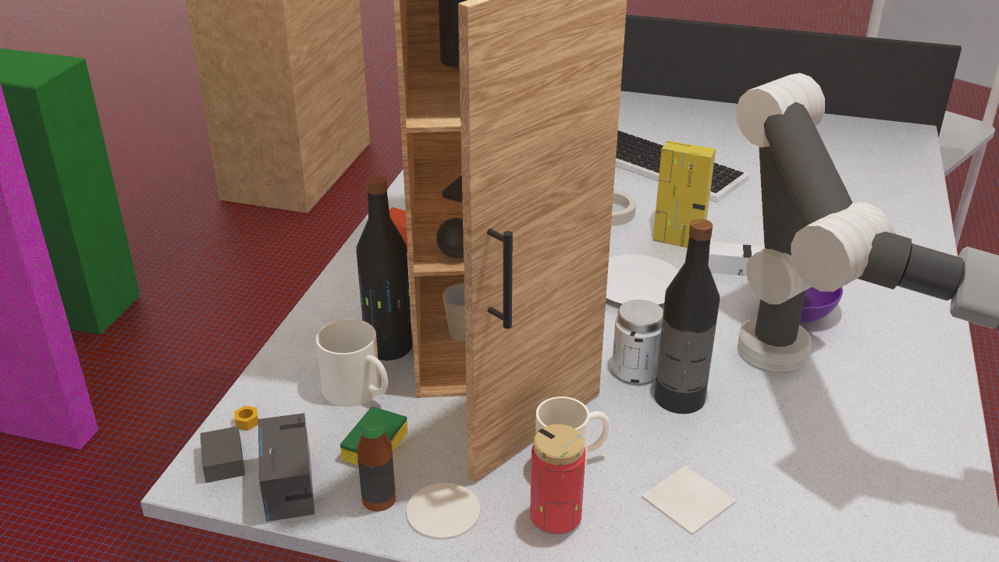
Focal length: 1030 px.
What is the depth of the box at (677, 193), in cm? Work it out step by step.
Physical span ~ 9.2 cm
Endpoints: (657, 191), (708, 198)
Apparent span = sqrt((708 - 657)**2 + (198 - 191)**2) = 51 px
Distance = focal length * physical span / apparent span = 1030 * 9.2 / 51 = 185.8 cm
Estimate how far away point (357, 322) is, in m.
1.545
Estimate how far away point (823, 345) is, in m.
1.655
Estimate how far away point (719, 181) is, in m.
2.091
